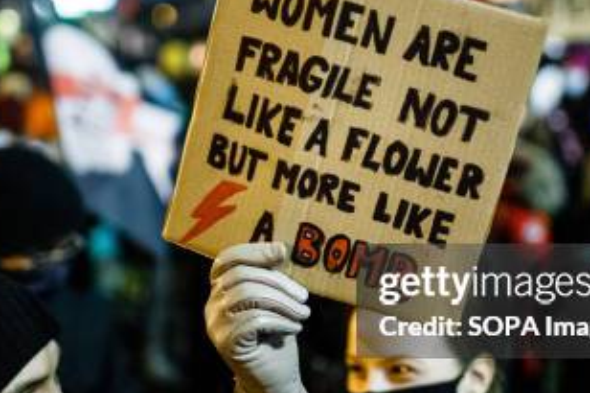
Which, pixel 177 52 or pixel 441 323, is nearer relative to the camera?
pixel 441 323

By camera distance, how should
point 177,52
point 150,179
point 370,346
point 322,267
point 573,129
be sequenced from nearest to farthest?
point 322,267 → point 370,346 → point 150,179 → point 573,129 → point 177,52

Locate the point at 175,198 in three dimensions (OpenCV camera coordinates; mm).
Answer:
(-231, 4, 2010)

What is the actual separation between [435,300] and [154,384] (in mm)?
6033

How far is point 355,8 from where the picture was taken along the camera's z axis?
1992 millimetres

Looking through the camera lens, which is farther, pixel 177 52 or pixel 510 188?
pixel 177 52

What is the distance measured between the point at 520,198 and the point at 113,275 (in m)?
3.96

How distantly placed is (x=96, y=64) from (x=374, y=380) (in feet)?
12.6

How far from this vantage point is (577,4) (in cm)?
1266

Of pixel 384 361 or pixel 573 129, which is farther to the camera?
pixel 573 129

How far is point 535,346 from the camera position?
10.6 ft

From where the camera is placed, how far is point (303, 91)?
2.03m

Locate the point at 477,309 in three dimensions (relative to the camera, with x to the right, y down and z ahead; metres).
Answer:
(0.47, 0.29, 2.70)

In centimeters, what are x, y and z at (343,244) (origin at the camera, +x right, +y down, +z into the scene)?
(9, 9, 200)

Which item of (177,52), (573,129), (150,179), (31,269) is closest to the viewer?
(31,269)

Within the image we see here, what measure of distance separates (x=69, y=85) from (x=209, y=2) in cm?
3558

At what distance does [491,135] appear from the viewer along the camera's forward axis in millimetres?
1969

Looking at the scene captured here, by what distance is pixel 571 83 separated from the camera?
16.1 m

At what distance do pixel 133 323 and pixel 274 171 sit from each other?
6972mm

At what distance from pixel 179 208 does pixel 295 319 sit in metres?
0.35

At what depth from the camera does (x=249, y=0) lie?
2015mm

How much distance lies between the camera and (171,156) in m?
6.34

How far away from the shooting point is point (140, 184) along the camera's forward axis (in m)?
5.84
